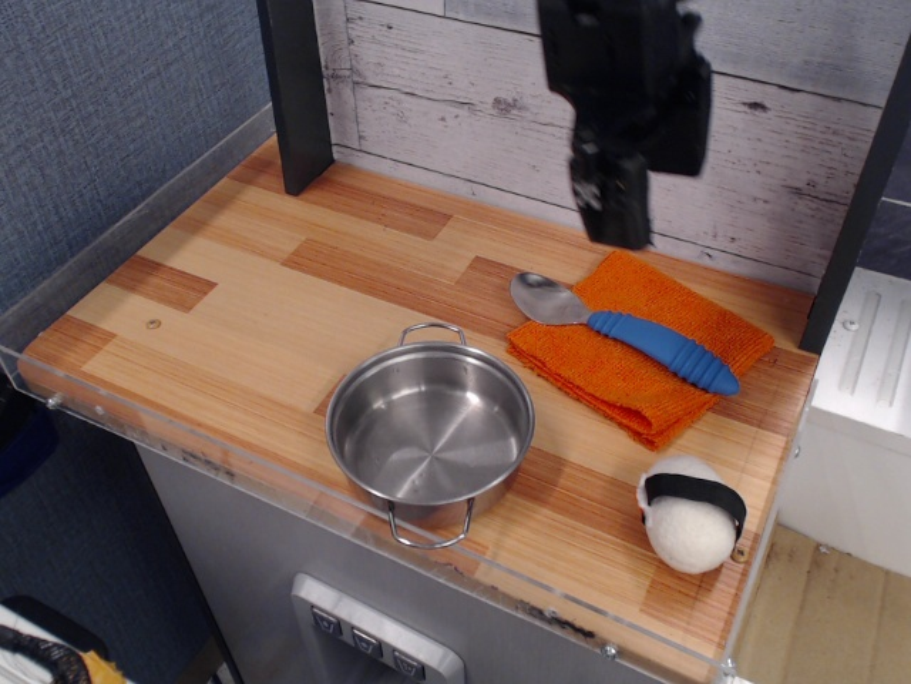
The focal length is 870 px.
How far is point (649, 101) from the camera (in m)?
0.333
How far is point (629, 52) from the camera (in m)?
0.324
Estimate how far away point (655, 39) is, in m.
0.321
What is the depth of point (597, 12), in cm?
32.0
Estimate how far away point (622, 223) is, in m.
0.360
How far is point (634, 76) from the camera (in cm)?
33.0
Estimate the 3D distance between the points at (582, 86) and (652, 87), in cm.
2.9
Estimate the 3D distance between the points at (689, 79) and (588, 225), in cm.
7.8
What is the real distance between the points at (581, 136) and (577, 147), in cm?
0.7
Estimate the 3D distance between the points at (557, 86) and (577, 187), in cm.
4.3
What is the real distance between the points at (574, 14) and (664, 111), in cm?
6.3
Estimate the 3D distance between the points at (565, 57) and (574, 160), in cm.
4.1
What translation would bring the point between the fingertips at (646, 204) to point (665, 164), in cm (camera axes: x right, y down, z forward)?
1.2, -2.1, 1.4
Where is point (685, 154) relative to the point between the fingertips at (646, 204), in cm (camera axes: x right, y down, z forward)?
1.8, -2.3, 0.4
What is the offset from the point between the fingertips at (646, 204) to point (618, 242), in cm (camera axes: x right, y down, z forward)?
-1.7, 2.0, -2.0
